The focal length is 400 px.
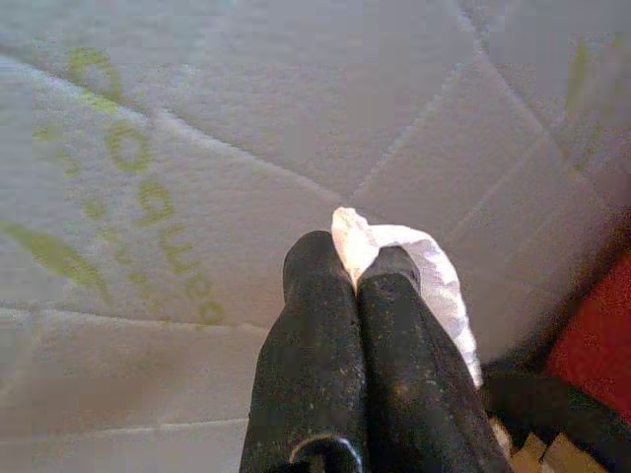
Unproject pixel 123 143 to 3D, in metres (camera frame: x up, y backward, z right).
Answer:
(0.034, -0.144, -0.071)

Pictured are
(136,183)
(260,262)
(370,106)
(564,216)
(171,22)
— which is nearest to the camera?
(171,22)

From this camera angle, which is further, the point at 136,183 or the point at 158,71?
the point at 136,183

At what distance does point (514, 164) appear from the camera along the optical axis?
0.255 m

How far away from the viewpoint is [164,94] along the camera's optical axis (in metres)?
0.139

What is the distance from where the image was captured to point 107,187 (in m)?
0.153

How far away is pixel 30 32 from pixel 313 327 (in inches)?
4.77

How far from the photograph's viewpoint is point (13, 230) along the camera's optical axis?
147 millimetres

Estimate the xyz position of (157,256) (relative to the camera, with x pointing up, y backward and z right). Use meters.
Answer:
(-0.009, -0.184, -0.075)

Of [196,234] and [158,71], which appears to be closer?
[158,71]

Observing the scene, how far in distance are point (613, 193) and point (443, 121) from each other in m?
0.253

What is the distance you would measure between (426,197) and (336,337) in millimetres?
193

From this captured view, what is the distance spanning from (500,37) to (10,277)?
0.785 feet

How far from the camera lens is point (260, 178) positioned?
180 mm

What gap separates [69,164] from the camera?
141 millimetres

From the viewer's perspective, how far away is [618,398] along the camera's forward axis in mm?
427

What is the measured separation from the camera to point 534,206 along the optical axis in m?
0.304

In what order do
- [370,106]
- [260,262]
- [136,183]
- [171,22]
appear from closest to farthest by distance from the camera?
[171,22]
[136,183]
[370,106]
[260,262]

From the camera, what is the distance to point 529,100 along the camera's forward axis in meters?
0.221

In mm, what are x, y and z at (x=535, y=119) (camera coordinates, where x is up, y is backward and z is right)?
(70, -235, 131)

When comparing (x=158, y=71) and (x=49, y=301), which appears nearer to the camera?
(x=158, y=71)

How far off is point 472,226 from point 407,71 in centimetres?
14.5

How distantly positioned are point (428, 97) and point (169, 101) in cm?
11.8
